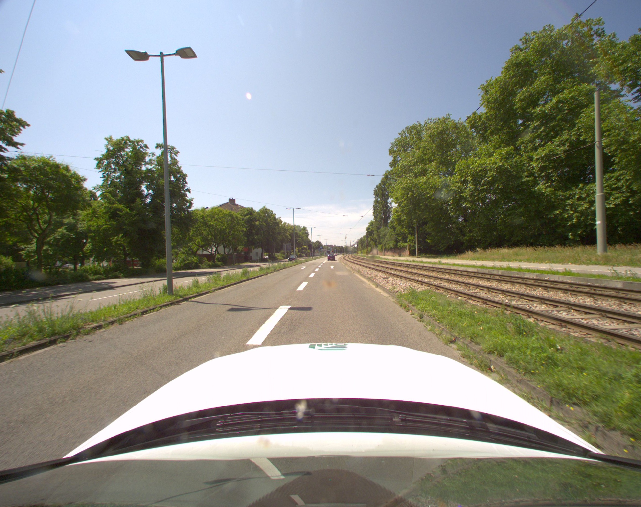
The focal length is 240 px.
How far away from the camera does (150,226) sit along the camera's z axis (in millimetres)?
23332

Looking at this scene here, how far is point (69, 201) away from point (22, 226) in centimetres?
580

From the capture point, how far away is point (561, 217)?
22175 mm

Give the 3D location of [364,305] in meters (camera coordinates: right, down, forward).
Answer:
(1.13, 1.53, 6.93)

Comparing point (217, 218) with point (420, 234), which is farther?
point (420, 234)

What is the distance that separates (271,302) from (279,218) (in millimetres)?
62122

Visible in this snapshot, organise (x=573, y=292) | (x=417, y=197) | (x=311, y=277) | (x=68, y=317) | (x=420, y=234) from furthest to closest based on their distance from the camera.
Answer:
(x=420, y=234)
(x=417, y=197)
(x=311, y=277)
(x=573, y=292)
(x=68, y=317)

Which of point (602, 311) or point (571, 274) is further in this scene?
point (571, 274)

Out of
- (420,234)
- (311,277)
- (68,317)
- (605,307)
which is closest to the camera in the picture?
(68,317)

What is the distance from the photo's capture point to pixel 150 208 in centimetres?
2288

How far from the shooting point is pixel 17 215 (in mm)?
14948

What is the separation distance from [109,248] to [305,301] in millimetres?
41570

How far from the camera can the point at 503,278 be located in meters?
9.59

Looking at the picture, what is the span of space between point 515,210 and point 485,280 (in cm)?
1879

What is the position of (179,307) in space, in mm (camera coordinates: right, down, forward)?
(-4378, 1633, 7238)

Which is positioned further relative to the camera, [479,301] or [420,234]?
[420,234]

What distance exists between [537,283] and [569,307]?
4.75 metres

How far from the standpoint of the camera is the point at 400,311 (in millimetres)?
6152

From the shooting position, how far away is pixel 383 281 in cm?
1174

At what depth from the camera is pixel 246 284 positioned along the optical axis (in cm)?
1291

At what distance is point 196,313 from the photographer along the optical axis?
6.36m

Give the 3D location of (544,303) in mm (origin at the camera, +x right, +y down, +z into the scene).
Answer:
(5652, 1304, 6171)

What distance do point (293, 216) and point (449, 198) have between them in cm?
2195
